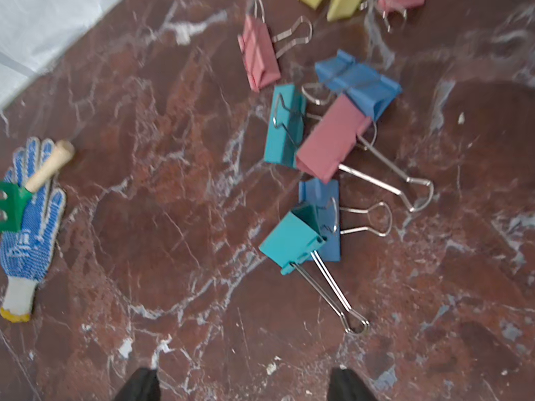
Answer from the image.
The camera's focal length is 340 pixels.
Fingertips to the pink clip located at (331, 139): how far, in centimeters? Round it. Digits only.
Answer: 16
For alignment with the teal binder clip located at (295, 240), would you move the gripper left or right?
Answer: right
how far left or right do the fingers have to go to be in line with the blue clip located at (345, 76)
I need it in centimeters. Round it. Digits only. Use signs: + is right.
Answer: 7
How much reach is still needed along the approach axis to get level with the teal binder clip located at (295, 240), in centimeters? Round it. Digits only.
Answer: 12
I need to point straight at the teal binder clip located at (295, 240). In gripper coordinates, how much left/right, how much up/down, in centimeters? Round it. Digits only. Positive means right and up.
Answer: [3, -4]
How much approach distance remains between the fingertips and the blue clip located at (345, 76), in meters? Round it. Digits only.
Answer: 0.17
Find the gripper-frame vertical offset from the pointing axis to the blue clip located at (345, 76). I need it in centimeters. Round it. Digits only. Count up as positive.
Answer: 5
